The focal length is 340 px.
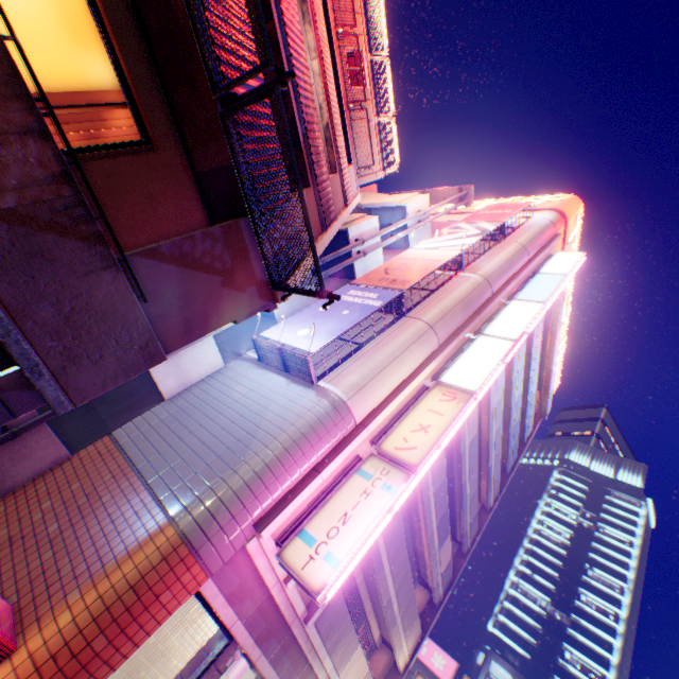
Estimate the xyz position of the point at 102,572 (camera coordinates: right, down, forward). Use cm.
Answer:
(-411, 404, 588)

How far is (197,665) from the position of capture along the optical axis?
294 inches

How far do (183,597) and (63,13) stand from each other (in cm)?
920

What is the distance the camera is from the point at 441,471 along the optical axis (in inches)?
547

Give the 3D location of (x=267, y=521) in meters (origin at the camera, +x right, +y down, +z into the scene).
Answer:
(-1.50, 3.81, 7.12)

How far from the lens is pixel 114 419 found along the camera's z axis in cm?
996

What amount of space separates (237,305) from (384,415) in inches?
232

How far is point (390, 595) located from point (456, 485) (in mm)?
6330

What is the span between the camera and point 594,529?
176 ft

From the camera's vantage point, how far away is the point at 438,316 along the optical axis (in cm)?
1203

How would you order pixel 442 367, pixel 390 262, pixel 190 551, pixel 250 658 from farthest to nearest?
pixel 390 262
pixel 442 367
pixel 250 658
pixel 190 551

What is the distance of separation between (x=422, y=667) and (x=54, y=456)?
88.7 feet

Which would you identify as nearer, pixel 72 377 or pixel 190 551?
pixel 72 377

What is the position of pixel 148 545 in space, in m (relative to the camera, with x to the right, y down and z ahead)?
(-3.50, 3.77, 6.20)

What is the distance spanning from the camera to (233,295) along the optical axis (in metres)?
4.95

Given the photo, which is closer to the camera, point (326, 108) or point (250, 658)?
point (250, 658)

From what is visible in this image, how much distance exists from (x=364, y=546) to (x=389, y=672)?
1348cm

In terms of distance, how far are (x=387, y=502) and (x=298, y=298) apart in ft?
26.5

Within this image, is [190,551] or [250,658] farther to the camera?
[250,658]

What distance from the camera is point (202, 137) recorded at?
479cm

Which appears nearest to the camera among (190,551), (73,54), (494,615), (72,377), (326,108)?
(72,377)

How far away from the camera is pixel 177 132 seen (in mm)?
5051

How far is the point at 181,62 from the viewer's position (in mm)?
4324
